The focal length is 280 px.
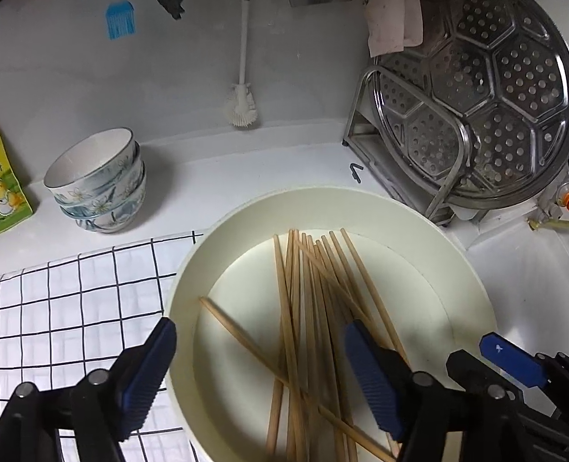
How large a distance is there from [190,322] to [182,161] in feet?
0.897

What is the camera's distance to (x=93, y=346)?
0.214 metres

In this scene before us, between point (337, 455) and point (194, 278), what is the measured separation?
0.189 m

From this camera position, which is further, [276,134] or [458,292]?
[276,134]

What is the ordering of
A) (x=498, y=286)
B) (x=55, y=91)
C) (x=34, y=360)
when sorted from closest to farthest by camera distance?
(x=34, y=360), (x=55, y=91), (x=498, y=286)

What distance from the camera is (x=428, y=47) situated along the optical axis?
27.0 cm

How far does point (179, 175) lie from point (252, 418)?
1.087 ft

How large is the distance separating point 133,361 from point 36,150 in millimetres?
402

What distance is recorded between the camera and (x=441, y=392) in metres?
0.063

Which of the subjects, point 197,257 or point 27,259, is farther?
point 27,259

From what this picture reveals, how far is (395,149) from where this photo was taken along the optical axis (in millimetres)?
375

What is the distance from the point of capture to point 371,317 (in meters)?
0.252

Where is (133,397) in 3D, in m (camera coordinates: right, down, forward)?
(-0.043, 0.048, 0.061)

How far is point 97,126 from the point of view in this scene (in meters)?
0.302

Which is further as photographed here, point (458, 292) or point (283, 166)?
point (283, 166)

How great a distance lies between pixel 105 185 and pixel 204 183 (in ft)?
0.520

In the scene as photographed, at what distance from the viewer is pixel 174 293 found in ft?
0.602

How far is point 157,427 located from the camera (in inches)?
7.13

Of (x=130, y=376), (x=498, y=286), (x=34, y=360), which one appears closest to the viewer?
(x=130, y=376)

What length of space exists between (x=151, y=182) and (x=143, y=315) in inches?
8.17

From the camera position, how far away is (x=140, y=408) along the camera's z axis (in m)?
0.063

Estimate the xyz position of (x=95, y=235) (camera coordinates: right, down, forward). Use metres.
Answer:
(-0.242, 0.003, 0.300)

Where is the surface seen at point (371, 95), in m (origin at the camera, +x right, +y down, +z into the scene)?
(0.137, -0.211, 0.384)
